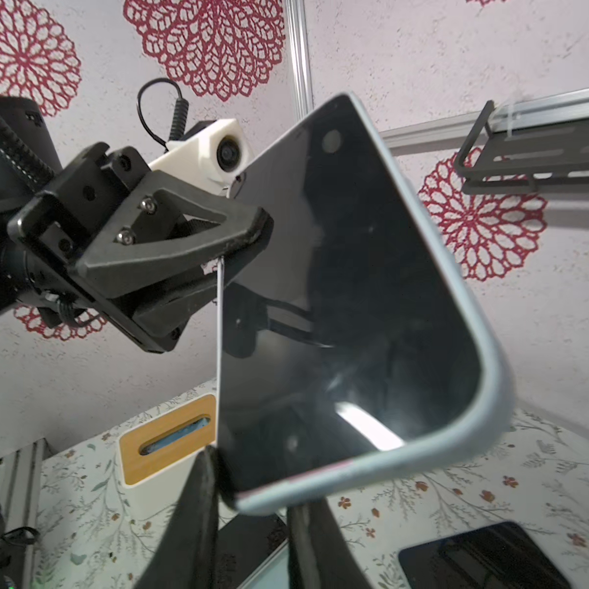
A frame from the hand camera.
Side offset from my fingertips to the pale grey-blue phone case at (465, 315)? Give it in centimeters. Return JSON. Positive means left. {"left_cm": -4.6}
